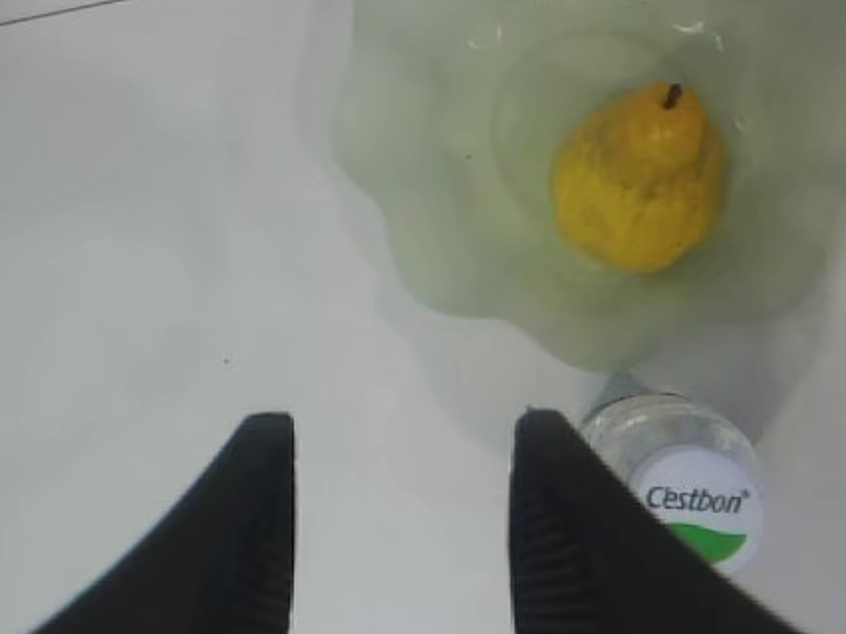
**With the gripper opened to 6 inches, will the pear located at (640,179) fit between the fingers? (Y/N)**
Y

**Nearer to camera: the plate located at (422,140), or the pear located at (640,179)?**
pear

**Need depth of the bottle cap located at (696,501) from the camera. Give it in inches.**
9.4

